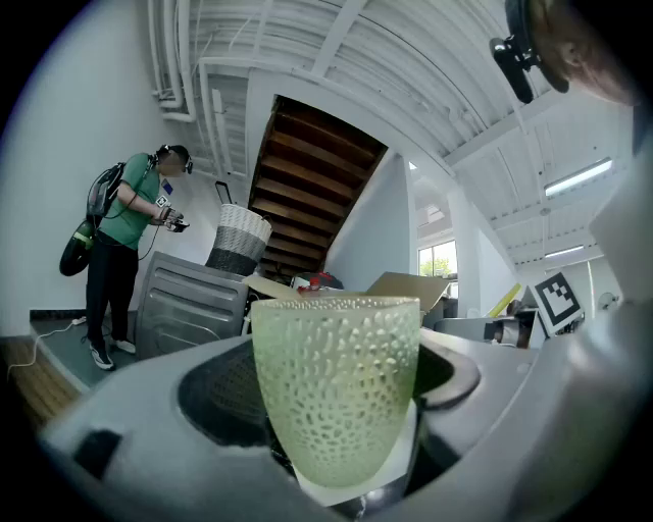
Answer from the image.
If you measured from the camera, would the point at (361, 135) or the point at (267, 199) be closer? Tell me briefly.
It looks like the point at (361, 135) is nearer.
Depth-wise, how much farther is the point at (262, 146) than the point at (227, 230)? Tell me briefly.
Depth difference is 1.7 feet.
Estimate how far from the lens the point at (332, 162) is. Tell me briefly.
I'd estimate 5.1 feet.
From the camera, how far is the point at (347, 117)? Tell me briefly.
About 3.7 feet from the camera.
